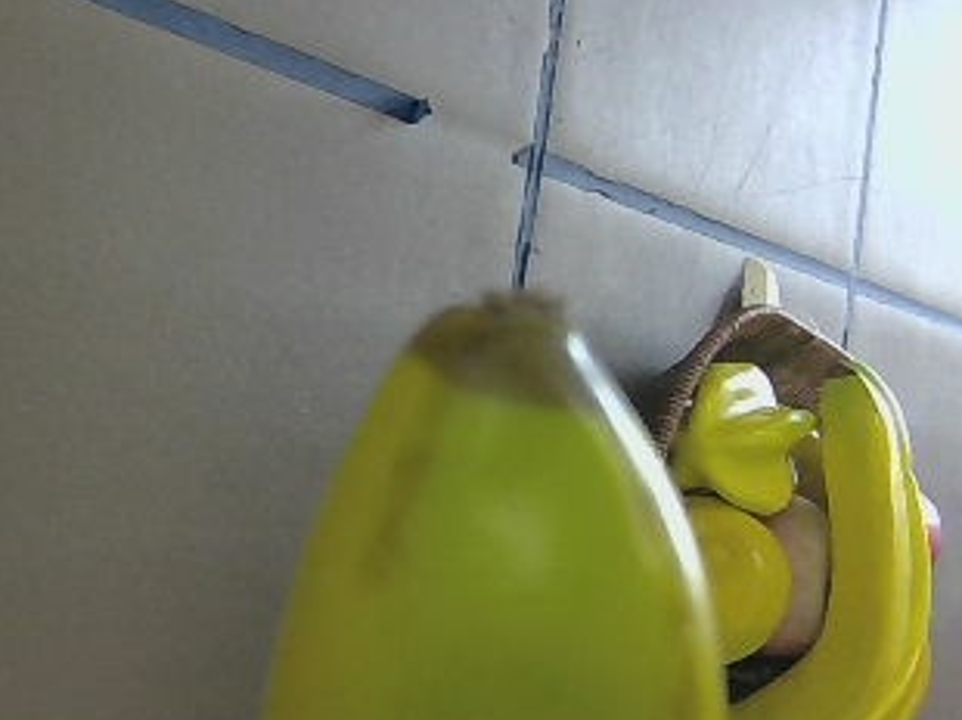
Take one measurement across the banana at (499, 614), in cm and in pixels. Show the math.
Real size ≈ 3.5 cm
Edge pixels: (290, 614), (709, 614)
Apparent size = 709 − 290 = 419 px
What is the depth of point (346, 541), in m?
0.118
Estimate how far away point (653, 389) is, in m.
0.703
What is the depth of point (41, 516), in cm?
41.1
